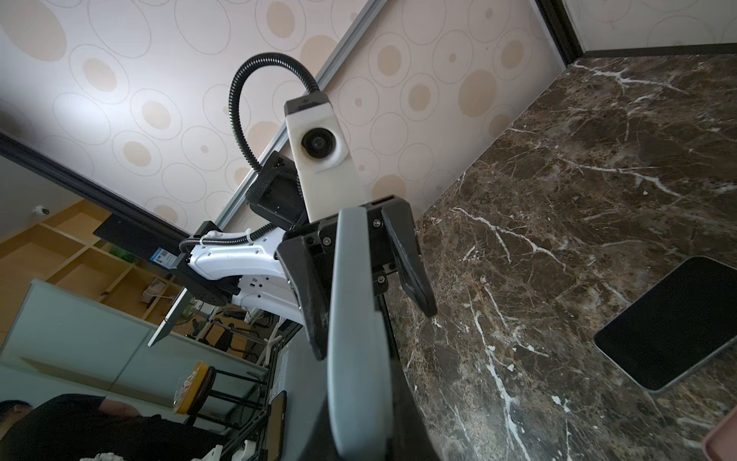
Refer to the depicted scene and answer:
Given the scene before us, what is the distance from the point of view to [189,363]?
2.344m

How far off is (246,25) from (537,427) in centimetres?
72.2

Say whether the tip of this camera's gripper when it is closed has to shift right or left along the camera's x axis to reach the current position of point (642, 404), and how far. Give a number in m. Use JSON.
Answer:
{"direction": "right", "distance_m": 0.291}

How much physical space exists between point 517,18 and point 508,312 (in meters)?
0.637

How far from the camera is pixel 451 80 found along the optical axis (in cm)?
65.3

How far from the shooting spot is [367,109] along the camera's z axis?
0.656 meters

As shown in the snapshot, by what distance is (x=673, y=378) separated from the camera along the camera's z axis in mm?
260

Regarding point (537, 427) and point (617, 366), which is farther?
point (617, 366)

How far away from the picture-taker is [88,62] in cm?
53.6

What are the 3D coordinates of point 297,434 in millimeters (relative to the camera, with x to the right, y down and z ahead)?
(-180, 490, 654)

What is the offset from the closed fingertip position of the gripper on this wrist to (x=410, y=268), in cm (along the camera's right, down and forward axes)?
(2.5, -2.9, 5.1)

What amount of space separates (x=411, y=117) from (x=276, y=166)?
0.511 m

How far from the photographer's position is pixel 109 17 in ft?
1.672

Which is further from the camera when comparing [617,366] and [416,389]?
[416,389]

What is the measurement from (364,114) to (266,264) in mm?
455

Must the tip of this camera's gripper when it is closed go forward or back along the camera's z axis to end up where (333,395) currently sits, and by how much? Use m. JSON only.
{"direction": "back", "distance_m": 0.044}

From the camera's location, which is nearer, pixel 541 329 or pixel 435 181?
pixel 541 329

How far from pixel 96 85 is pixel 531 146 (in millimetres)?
955

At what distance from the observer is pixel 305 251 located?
0.558 feet

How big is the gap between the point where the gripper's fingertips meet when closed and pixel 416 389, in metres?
0.454

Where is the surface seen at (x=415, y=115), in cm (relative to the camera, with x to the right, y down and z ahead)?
(12.5, -27.8, 68.0)

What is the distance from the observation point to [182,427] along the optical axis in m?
0.067

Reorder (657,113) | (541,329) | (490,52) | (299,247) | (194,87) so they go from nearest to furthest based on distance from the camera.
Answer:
(299,247)
(541,329)
(657,113)
(194,87)
(490,52)

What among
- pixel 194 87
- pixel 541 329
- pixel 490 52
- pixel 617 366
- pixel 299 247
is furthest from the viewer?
pixel 490 52

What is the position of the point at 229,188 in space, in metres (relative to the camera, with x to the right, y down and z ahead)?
(-0.376, -0.100, 0.697)

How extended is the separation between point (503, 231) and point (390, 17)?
0.500 metres

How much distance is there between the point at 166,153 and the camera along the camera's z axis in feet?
2.087
